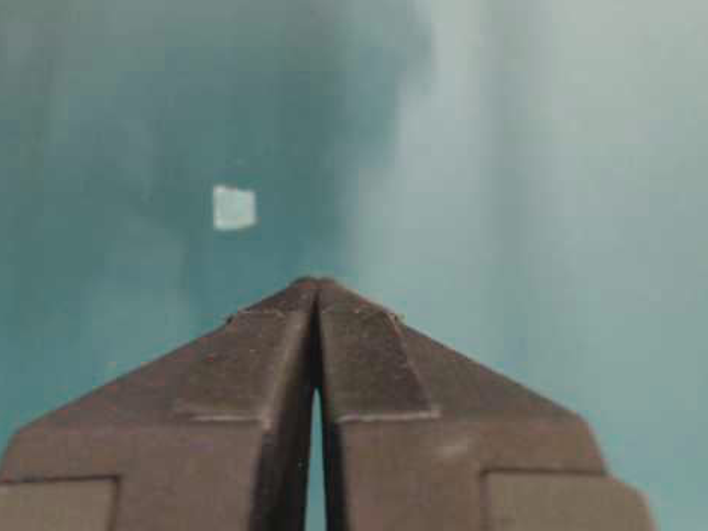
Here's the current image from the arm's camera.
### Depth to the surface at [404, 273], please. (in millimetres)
Maybe 243 mm.

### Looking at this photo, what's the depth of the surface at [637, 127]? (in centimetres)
I'd say 26.0 cm.

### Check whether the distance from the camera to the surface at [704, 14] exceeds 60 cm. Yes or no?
no

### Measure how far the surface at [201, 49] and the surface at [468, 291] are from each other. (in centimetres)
Best guess: 9.6 cm.

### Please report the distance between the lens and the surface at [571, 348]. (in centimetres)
Estimated at 23.9 cm.

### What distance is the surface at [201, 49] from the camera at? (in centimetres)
The camera is 25.8 cm from the surface at [201, 49].

